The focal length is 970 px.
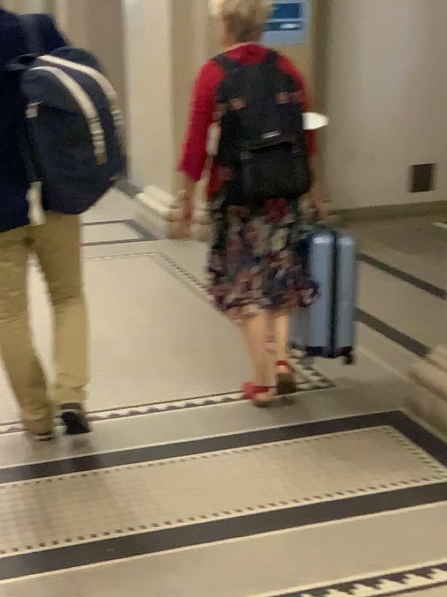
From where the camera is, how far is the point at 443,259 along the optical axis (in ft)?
14.9

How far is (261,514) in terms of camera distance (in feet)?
9.98

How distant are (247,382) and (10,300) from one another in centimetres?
108

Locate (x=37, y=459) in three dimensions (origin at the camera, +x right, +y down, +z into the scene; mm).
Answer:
(-658, 571, 3400)

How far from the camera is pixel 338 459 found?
343 centimetres

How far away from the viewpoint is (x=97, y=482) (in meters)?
3.25

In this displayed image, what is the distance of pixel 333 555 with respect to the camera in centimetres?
280

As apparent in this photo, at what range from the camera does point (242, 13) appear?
11.7 ft

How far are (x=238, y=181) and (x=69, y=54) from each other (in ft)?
2.47

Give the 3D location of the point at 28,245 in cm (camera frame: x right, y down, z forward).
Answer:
(-68, -19, 340)

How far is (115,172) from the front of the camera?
3.22 m

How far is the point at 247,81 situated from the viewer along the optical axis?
3491 millimetres

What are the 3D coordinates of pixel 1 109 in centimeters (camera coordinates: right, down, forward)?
(-72, -61, 314)

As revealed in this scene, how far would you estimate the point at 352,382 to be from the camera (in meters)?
4.12
